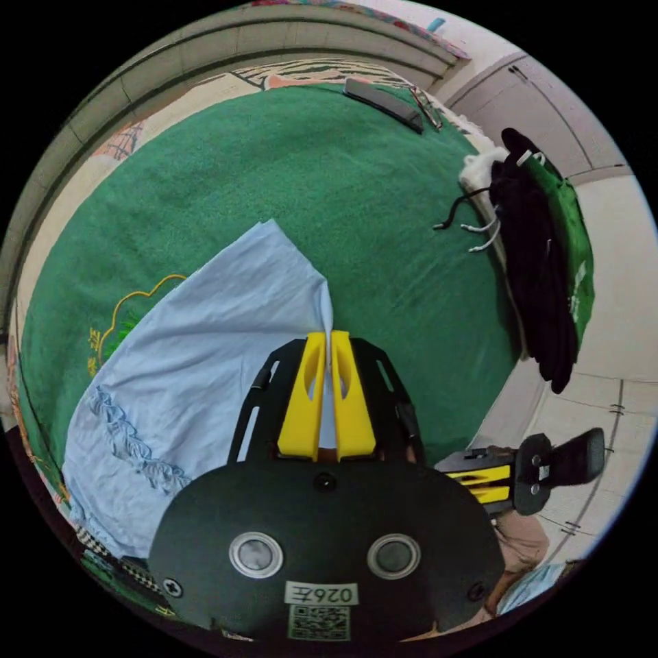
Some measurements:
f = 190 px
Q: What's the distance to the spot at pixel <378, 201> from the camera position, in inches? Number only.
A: 8.6
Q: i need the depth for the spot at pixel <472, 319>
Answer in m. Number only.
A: 0.293
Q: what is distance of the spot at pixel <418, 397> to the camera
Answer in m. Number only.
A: 0.261
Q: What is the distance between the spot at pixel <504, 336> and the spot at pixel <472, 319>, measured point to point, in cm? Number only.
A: 15.9
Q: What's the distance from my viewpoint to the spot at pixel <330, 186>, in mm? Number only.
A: 197
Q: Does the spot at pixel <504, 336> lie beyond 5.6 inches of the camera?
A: yes
